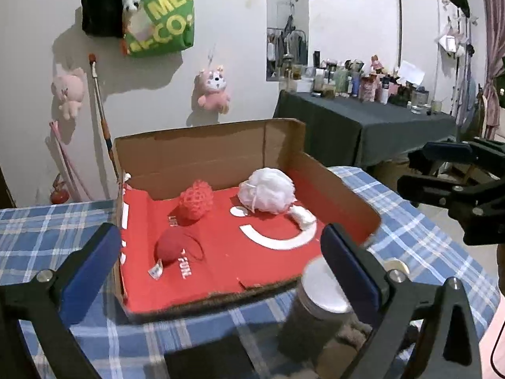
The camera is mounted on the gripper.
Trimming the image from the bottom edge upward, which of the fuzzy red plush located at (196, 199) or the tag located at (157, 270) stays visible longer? the fuzzy red plush
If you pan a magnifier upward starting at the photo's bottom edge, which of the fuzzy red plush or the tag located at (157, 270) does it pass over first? the tag
